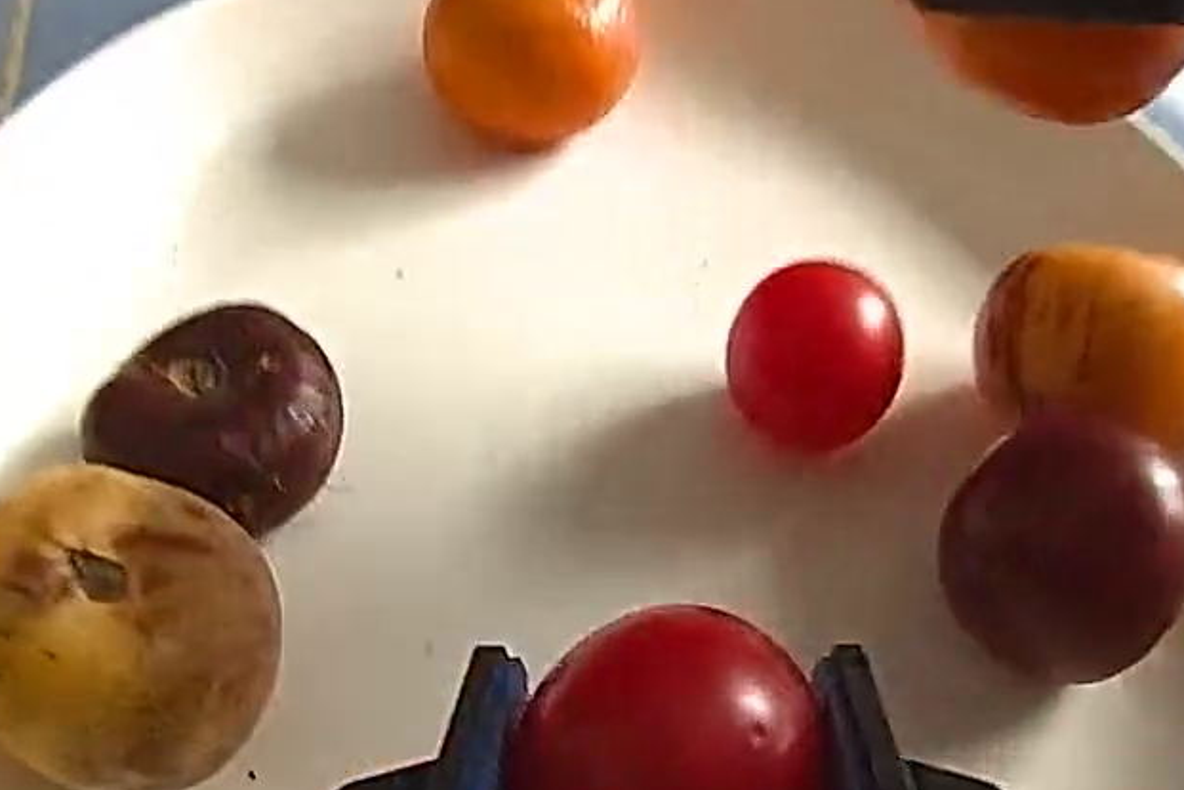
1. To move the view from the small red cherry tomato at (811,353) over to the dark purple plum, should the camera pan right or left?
Right.
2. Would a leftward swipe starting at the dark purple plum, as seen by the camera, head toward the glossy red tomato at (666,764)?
Yes.
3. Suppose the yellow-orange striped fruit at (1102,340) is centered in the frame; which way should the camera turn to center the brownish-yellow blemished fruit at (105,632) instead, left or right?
Left.
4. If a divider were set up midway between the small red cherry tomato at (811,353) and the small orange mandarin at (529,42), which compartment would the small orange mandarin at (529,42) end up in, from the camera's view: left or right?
Left.
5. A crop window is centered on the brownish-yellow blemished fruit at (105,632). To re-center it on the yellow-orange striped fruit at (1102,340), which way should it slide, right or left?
Right.
